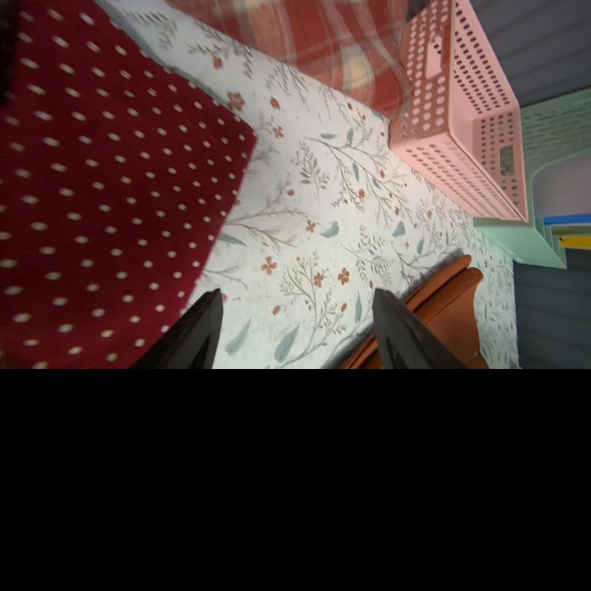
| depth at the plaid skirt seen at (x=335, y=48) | 20.7 cm |
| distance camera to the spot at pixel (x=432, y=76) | 27.8 cm |
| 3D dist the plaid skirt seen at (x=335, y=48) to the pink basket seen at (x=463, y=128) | 43.0 cm |
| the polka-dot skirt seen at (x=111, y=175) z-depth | 11.9 cm |
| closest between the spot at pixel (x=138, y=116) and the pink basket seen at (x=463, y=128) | the spot at pixel (x=138, y=116) |
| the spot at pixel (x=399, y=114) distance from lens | 28.9 cm |
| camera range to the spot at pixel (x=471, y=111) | 48.2 cm |
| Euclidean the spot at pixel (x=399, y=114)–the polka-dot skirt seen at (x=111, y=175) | 31.5 cm |
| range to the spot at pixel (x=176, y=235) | 13.2 cm |
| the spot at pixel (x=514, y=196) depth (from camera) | 40.1 cm |
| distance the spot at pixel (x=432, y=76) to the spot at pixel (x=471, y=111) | 30.6 cm |
